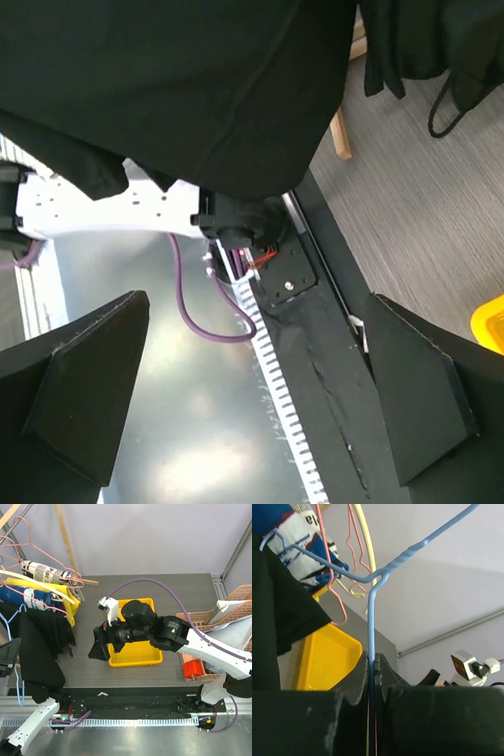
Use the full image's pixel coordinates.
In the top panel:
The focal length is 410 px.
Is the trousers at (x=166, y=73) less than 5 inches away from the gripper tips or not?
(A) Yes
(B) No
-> B
